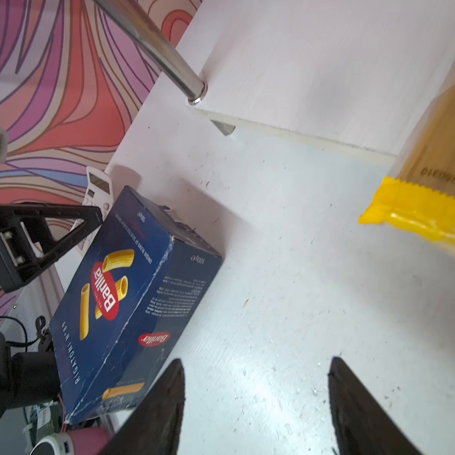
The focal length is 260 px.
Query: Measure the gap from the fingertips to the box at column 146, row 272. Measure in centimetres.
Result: 18.1 cm
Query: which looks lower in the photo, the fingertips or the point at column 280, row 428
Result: the point at column 280, row 428
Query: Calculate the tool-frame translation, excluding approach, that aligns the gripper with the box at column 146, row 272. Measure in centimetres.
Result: left by 9.9 cm and down by 6.0 cm
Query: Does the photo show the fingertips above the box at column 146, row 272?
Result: no
